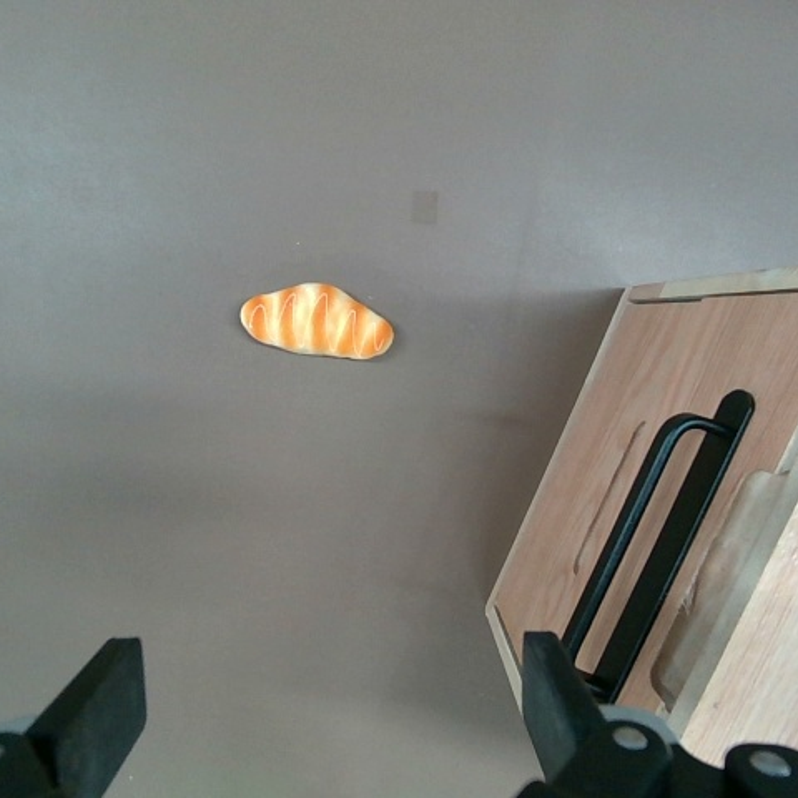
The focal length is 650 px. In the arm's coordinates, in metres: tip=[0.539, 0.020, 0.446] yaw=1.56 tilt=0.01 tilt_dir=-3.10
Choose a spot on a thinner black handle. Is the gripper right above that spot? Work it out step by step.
Thinner black handle: at (620, 532)
Spot straight below the gripper: (361, 391)
Gap right in the image ≈ 0.153 m
Gap up in the image ≈ -0.052 m
Image right, in the arm's axes = (cos(yaw), sin(yaw)) = (cos(1.56), sin(1.56)) = (0.011, 1.000)
Image up, in the arm's axes = (-sin(yaw), cos(yaw)) = (-1.000, 0.011)
Move = gap right · image right + gap up · image up = 0.153 · (0.011, 1.000) + (-0.052) · (-1.000, 0.011) = (0.054, 0.152) m
Target = tip + move = (0.539, 0.020) + (0.054, 0.152) = (0.593, 0.172) m
Length of the move = √(0.054² + 0.152²) = 0.161 m
Lined up (within 0.02 m)? 0.161 ≥ 0.02, so no
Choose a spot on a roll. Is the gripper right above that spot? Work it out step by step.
Roll: at (318, 323)
Spot straight below the gripper: (361, 391)
Gap right in the image ≈ -0.036 m
Gap up in the image ≈ 0.065 m
Image right, in the arm's axes = (cos(yaw), sin(yaw)) = (cos(1.56), sin(1.56)) = (0.011, 1.000)
Image up, in the arm's axes = (-sin(yaw), cos(yaw)) = (-1.000, 0.011)
Move = gap right · image right + gap up · image up = -0.036 · (0.011, 1.000) + 0.065 · (-1.000, 0.011) = (-0.065, -0.035) m
Target = tip + move = (0.539, 0.020) + (-0.065, -0.035) = (0.474, -0.015) m
Length of the move = √((-0.065)² + (-0.035)²) = 0.074 m
Lined up (within 0.02 m)? 0.074 ≥ 0.02, so no
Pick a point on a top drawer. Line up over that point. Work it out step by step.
Top drawer: at (750, 499)
Spot straight below the gripper: (361, 391)
Gap right in the image ≈ 0.196 m
Gap up in the image ≈ -0.018 m
Image right, in the arm's axes = (cos(yaw), sin(yaw)) = (cos(1.56), sin(1.56)) = (0.011, 1.000)
Image up, in the arm's axes = (-sin(yaw), cos(yaw)) = (-1.000, 0.011)
Move = gap right · image right + gap up · image up = 0.196 · (0.011, 1.000) + (-0.018) · (-1.000, 0.011) = (0.020, 0.196) m
Target = tip + move = (0.539, 0.020) + (0.020, 0.196) = (0.559, 0.216) m
Length of the move = √(0.020² + 0.196²) = 0.197 m
Already lined up (within 0.02 m)? 0.197 ≥ 0.02, so no
